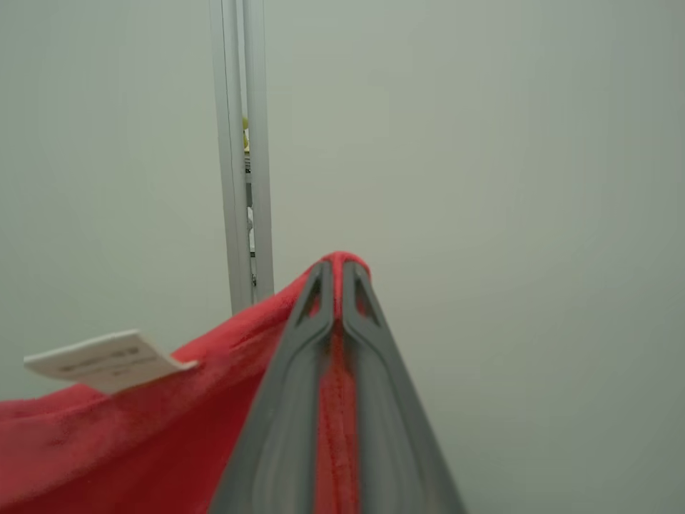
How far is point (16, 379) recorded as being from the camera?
0.655m

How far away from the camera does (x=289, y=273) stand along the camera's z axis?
60.5cm

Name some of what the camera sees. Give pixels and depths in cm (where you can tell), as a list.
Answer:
- small white label [108, 361]
- light metal post [240, 143]: 55.8 cm

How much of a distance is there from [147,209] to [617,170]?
0.756 meters

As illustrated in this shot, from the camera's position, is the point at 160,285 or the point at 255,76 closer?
the point at 255,76

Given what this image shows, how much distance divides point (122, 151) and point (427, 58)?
501 millimetres

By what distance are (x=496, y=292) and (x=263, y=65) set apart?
52.5 centimetres

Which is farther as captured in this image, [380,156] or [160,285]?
[160,285]

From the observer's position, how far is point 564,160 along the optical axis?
0.528 metres

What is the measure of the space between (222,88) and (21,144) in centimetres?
35.4

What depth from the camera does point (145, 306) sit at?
0.621m

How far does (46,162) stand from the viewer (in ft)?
1.842

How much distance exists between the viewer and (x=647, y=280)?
1.882ft

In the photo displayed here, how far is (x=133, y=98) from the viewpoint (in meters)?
0.538

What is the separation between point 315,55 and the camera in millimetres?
518

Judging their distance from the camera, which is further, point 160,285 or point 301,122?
point 160,285

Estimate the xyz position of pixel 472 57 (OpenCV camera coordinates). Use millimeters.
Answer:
(188, -290, 498)

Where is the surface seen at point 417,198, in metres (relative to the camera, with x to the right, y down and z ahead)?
(0.120, -0.096, 0.562)
